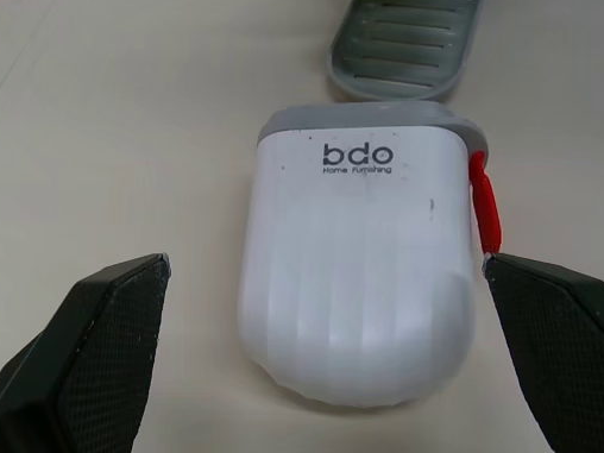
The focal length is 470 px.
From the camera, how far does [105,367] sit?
6.7cm

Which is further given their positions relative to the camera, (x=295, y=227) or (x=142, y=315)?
(x=295, y=227)

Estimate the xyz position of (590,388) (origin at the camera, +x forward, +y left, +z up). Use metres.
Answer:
(0.068, -0.042, -0.024)

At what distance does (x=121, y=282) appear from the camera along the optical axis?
76mm

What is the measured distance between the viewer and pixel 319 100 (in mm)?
193

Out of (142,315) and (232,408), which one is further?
(232,408)

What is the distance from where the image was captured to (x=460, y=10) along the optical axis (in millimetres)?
196

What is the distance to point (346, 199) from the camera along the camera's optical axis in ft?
0.408

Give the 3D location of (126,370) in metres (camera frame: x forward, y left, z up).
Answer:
(0.074, 0.029, -0.024)

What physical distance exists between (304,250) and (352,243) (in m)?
0.012

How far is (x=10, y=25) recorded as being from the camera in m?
0.258

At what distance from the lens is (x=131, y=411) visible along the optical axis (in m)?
0.076

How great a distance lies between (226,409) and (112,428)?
5.3 centimetres

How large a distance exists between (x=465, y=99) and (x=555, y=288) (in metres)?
0.127

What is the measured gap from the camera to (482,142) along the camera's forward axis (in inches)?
5.40

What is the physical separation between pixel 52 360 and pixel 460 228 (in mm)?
97

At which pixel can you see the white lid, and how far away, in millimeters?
(358, 268), 116 millimeters

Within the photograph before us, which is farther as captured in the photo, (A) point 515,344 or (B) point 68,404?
(A) point 515,344
